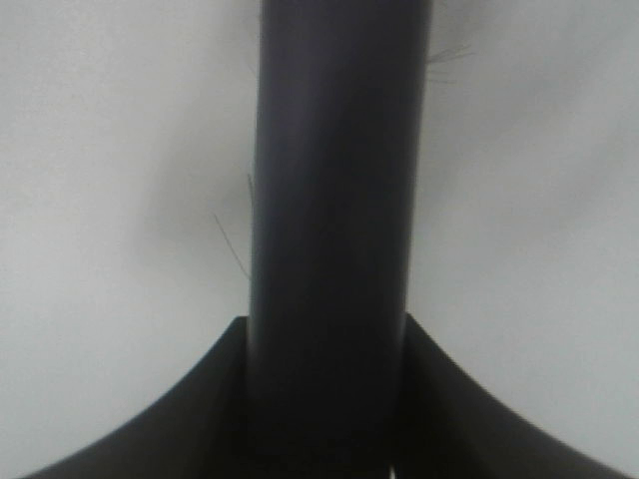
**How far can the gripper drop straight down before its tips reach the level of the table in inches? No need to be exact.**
3 in

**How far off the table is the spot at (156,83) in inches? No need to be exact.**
0 in

